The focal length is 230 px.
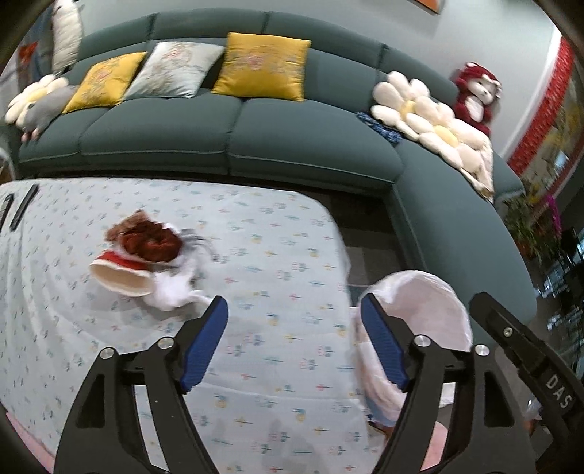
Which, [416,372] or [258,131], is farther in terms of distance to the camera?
[258,131]

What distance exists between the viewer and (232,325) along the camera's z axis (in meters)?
0.277

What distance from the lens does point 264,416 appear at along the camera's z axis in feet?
0.685

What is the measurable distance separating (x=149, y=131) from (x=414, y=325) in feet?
3.387

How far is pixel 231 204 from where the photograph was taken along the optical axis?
0.411m

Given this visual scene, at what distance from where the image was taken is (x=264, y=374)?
9.66 inches

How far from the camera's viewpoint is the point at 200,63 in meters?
0.779

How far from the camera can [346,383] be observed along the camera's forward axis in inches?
9.92

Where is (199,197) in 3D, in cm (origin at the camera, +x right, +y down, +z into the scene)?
(-18.0, -7.7, 40.4)

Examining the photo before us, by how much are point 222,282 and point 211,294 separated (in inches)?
1.03

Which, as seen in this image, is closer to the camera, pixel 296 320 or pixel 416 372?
pixel 416 372

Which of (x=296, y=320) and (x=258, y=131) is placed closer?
(x=296, y=320)

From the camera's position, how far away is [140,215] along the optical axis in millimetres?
260

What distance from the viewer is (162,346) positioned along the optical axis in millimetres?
70

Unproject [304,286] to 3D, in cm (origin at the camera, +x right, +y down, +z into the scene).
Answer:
(1.8, 7.6, 33.7)

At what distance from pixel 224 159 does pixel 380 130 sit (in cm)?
72.0

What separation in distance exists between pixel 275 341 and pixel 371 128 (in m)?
1.016

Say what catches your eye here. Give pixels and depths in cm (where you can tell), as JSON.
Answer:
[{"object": "teal corner sofa", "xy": [310, 146], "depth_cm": 76.8}, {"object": "patterned tablecloth", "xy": [277, 255], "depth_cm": 36.3}, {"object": "red plush bear", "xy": [476, 95]}]
